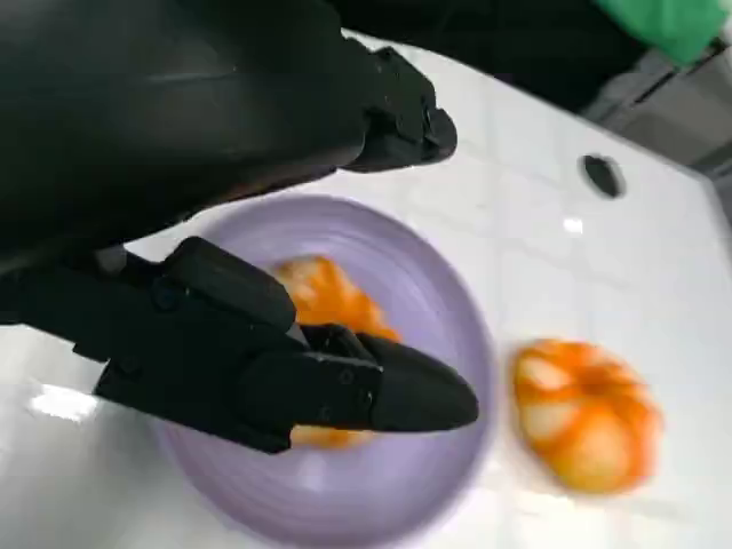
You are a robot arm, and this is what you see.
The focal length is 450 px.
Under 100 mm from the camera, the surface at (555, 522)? no
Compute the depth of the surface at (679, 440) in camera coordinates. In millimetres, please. 326 mm
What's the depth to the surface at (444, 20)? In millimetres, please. 568 mm
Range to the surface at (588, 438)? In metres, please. 0.259 m
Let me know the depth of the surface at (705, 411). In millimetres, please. 349 mm
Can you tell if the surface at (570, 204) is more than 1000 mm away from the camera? no
